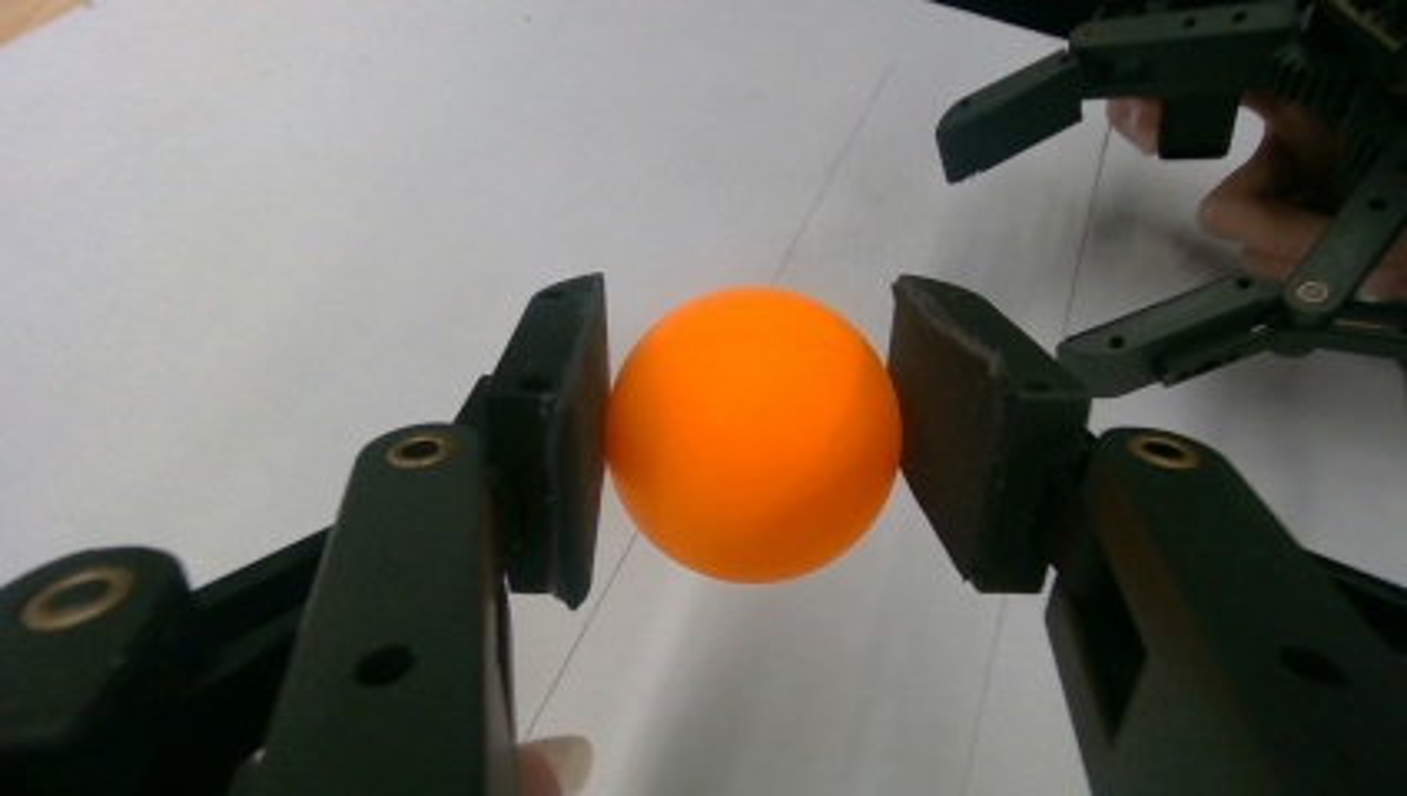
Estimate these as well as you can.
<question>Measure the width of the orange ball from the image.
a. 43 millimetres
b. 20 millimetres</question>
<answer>a</answer>
